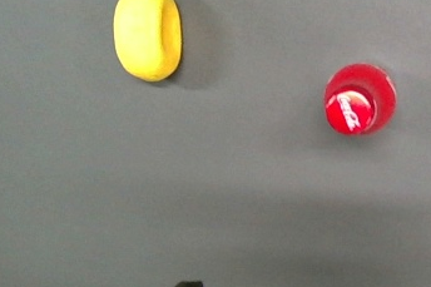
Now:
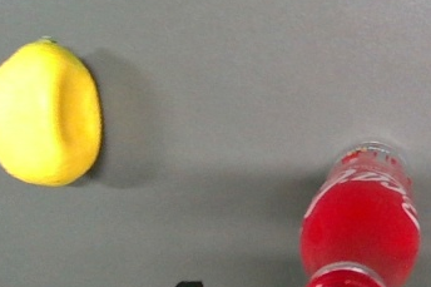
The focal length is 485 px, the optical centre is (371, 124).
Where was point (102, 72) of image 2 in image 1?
[184, 6]
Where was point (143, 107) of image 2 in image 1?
[211, 32]
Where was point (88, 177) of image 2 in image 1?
[169, 79]
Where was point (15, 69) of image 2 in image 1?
out of view
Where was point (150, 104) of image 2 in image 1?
[217, 30]
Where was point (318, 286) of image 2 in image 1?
[337, 88]
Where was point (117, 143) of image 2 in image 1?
[191, 57]
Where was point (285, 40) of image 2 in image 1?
out of view
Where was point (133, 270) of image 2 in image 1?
[197, 149]
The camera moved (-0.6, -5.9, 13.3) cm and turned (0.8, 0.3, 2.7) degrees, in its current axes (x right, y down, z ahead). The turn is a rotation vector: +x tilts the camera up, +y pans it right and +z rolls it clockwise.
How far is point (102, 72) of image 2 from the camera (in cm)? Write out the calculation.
In image 1: (184, 6)
Lens distortion: small
Corrected for the turn = (184, 6) rotated by (-0.8, -0.3, -2.7) degrees = (176, 22)
Parallax in x = 176 - 102 = 74 px
Pixels from centre = 176 - 371 = -195 px
Depth = (focal length * move right - pixels from centre * move ahead) / parallax = (485 * (-0.6) - (-195) * 13.3) / 74 = (-291 - (-2593.5)) / 74 = 2302.5 / 74 = 31.1 cm
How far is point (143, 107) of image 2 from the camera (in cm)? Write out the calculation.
In image 1: (211, 32)
Lens distortion: small
Corrected for the turn = (211, 32) rotated by (-0.8, -0.3, -2.7) degrees = (205, 47)
Parallax in x = 205 - 143 = 62 px
Pixels from centre = 205 - 371 = -166 px
Depth = (focal length * move right - pixels from centre * move ahead) / parallax = (485 * (-0.6) - (-166) * 13.3) / 62 = (-291 - (-2207.8)) / 62 = 1916.8 / 62 = 30.9 cm
